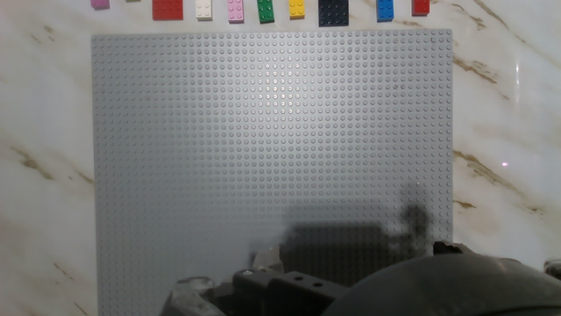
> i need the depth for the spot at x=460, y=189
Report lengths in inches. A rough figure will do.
About 17 inches.
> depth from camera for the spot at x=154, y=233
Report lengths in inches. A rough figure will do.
About 17 inches.
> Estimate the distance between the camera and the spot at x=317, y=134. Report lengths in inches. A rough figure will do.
About 17 inches.
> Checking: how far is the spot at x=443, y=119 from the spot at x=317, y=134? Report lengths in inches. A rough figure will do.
About 5 inches.
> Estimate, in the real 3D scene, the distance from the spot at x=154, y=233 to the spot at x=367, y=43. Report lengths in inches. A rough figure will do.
About 12 inches.
